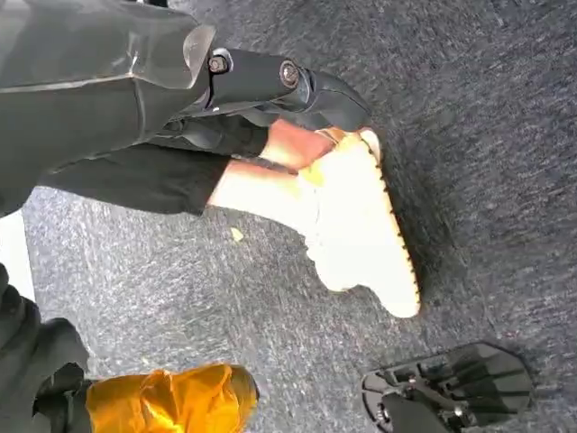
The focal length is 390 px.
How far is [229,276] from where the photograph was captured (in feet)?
2.607

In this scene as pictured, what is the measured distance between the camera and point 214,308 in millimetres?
815

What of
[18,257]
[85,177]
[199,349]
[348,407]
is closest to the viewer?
[85,177]

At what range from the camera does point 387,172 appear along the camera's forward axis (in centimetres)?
61.9

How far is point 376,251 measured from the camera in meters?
0.499

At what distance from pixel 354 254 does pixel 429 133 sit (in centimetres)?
22.4

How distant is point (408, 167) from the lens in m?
0.601

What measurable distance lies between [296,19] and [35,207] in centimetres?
113.3

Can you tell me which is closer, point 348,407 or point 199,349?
point 348,407

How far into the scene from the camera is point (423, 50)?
0.597 m

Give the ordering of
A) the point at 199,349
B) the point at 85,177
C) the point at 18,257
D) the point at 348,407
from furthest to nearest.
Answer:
the point at 18,257 → the point at 199,349 → the point at 348,407 → the point at 85,177

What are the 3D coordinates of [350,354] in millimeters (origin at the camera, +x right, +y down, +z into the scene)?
(101, 227, 640)

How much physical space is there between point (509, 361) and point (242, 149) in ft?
1.438

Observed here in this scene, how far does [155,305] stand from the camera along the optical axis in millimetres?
925

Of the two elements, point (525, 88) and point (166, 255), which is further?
point (166, 255)

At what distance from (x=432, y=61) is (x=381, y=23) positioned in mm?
116

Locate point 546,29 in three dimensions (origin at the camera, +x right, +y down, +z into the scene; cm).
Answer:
(33.3, -24.2, 51.2)

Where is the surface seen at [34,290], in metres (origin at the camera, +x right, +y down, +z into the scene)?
(-0.886, 0.260, 1.292)

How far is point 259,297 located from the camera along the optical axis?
75.0cm

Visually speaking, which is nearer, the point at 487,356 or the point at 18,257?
the point at 487,356

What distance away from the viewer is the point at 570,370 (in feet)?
1.584

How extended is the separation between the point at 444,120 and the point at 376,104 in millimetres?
113

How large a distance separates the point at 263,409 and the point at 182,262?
0.357 metres
